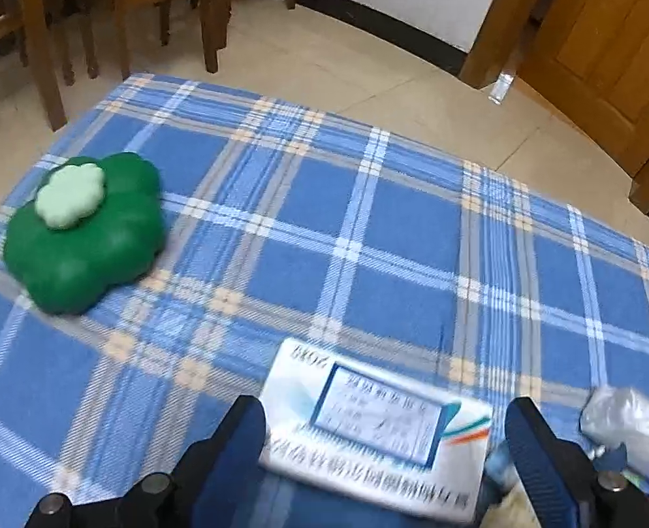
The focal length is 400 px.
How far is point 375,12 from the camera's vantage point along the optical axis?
1.605 meters

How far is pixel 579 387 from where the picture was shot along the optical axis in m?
0.172

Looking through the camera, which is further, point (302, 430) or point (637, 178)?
point (637, 178)

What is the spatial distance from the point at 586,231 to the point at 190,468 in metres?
0.283

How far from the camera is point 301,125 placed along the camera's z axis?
26.3cm

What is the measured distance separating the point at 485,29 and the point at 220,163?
1.565m

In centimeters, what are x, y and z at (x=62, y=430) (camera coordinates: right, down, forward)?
(-11.6, 6.7, 13.5)

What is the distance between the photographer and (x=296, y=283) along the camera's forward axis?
0.191 meters

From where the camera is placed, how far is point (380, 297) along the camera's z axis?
0.191 m

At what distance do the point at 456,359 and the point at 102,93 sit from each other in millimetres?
1526

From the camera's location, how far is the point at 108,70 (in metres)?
1.308

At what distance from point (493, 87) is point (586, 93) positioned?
1.450 ft

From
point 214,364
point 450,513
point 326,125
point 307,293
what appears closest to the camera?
point 450,513

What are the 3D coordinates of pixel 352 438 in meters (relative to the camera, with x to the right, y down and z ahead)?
(0.009, 0.061, 0.132)

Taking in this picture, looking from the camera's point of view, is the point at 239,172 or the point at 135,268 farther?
the point at 239,172

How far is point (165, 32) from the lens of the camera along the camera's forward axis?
1.393m

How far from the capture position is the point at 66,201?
0.157 metres

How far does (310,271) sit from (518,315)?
0.367ft

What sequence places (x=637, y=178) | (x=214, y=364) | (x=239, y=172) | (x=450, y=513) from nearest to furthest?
(x=450, y=513) < (x=214, y=364) < (x=239, y=172) < (x=637, y=178)

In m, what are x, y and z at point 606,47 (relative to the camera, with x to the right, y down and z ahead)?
(1.153, -0.985, 1.232)

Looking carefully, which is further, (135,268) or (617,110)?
(617,110)

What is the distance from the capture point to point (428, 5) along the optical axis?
4.676ft

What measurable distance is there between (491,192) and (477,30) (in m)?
1.515
